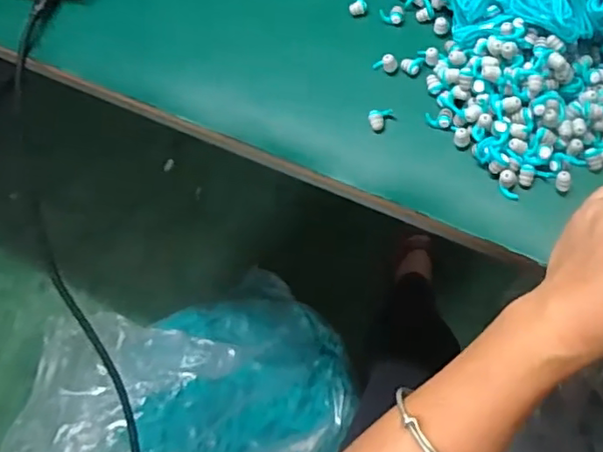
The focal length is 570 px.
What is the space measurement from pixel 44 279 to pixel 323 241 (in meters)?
0.553

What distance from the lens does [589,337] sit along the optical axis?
291 millimetres

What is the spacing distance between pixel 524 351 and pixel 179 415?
71.1cm

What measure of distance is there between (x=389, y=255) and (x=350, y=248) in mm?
90

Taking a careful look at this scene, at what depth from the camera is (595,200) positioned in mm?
330

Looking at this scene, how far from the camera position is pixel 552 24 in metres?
0.340

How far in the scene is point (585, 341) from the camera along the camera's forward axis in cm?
29.2

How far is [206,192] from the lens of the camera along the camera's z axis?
4.154 ft

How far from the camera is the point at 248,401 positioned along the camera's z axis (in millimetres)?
954

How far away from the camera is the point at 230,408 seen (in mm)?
947

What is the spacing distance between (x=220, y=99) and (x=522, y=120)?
232 millimetres

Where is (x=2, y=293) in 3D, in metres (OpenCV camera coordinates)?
(-0.539, 0.109, 1.293)

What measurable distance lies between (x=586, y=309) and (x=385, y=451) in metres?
0.130

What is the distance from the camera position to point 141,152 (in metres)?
1.326

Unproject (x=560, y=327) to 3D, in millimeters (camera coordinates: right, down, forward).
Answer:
(141, 55, 298)

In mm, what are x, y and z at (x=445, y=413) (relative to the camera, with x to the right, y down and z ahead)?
(79, 97, 311)

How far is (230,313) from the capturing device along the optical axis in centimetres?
93.2
